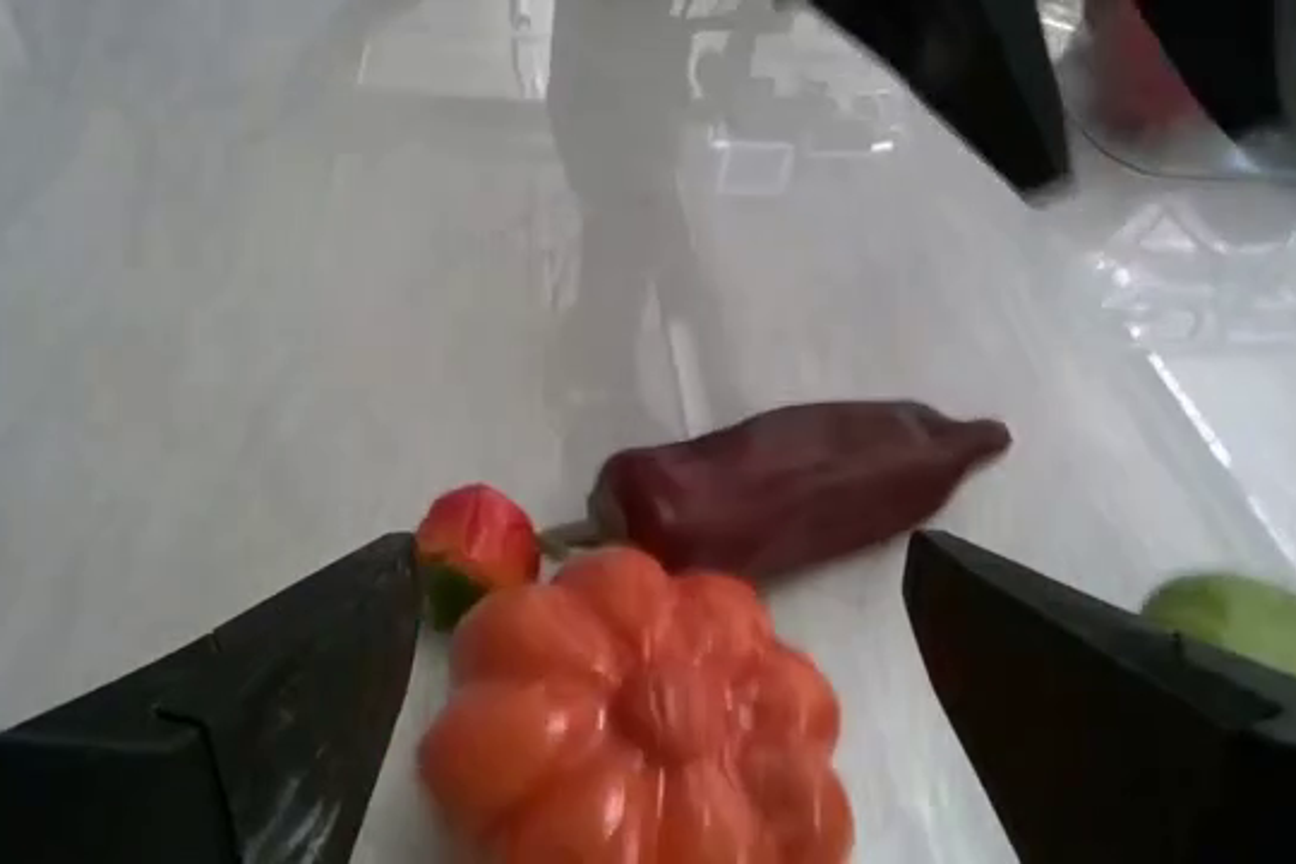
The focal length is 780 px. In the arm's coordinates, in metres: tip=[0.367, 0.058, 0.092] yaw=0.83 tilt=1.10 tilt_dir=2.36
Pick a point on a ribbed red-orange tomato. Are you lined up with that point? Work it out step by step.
Ribbed red-orange tomato: pixel (634, 735)
Where the gripper would land, going straight down: (634, 678)
Error right in the image ~ 0.000 m
Error up in the image ~ -0.009 m
Image right, in the arm's axes = (cos(yaw), sin(yaw)) = (cos(0.83), sin(0.83)) = (0.675, 0.738)
Image up, in the arm's axes = (-sin(yaw), cos(yaw)) = (-0.738, 0.675)
Move = error right * image right + error up * image up = 0.000 * (0.675, 0.738) + (-0.009) * (-0.738, 0.675) = (0.007, -0.006) m
Goal = tip + move = (0.367, 0.058) + (0.007, -0.006) = (0.374, 0.052) m
Distance to move = sqrt(0.007**2 + (-0.006)**2) = 0.009 m
Lined up (within 0.02 m)? 0.009 < 0.02, so yes
